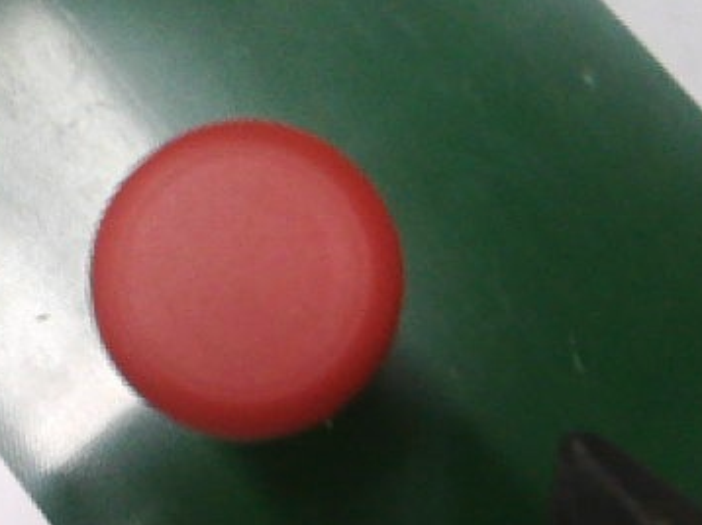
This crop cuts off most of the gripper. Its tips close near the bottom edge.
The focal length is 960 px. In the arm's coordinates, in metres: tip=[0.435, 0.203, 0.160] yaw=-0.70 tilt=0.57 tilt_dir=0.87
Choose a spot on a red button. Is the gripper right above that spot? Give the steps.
Red button: at (248, 277)
Going straight down, the gripper lands at: (273, 500)
Offset right in the image ≈ -0.002 m
Offset up in the image ≈ 0.026 m
Image right, in the arm's axes = (cos(yaw), sin(yaw)) = (cos(-0.70), sin(-0.70)) = (0.765, -0.644)
Image up, in the arm's axes = (-sin(yaw), cos(yaw)) = (0.644, 0.765)
Move = offset right × image right + offset up × image up = -0.002 × (0.765, -0.644) + 0.026 × (0.644, 0.765) = (0.015, 0.021) m
New position = tip + move = (0.435, 0.203) + (0.015, 0.021) = (0.450, 0.224) m
Length of the move = √(0.015² + 0.021²) = 0.026 m
Lined up (within 0.02 m)? 0.026 ≥ 0.02, so no
